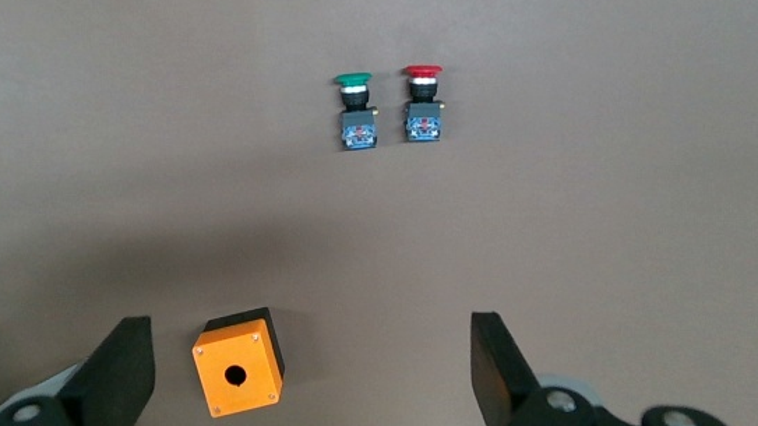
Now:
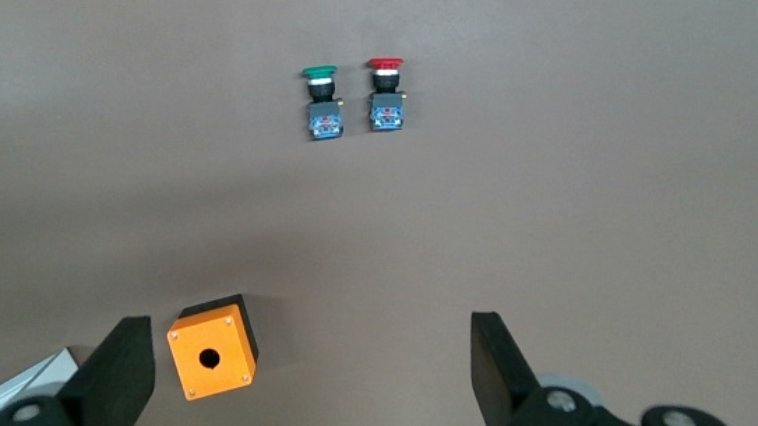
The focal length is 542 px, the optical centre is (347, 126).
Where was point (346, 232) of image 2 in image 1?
[378, 246]
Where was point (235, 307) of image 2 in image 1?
[262, 322]
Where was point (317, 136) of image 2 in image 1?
[350, 146]
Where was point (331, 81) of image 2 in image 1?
[365, 89]
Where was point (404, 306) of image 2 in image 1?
[437, 324]
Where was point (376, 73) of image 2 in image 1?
[412, 81]
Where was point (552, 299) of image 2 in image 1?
[592, 320]
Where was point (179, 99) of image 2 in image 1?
[207, 105]
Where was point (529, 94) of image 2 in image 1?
[574, 105]
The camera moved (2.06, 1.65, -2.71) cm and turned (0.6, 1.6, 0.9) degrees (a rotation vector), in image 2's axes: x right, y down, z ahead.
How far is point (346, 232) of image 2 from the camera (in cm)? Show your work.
Same point in image 1: (378, 246)
Lens distortion: small
With the camera's turn undone = (378, 246) rotated by (-0.6, -1.6, -0.9) degrees = (365, 251)
Disparity in x = 365 − 346 = 19 px
Pixels from centre = 365 − 347 = 18 px
Depth = (focal length × move right − pixels from centre × move ahead) ÷ disparity = (542 × 2.06 − 18 × (-2.71)) ÷ 19 = (1116.52 − (-48.78)) ÷ 19 = 1165.3 ÷ 19 = 61.3 cm
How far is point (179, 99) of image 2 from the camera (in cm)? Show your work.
Same point in image 1: (207, 105)
Lens distortion: small
With the camera's turn undone = (207, 105) rotated by (-0.6, -1.6, -0.9) degrees = (191, 113)
Disparity in y = 113 − 99 = 14 px
Pixels from centre = 113 − 126 = -13 px
Depth = (focal length × move down − pixels from centre × move ahead) ÷ disparity = (542 × 1.65 − (-13) × (-2.71)) ÷ 14 = (894.3 − 35.23) ÷ 14 = 859.07 ÷ 14 = 61.4 cm
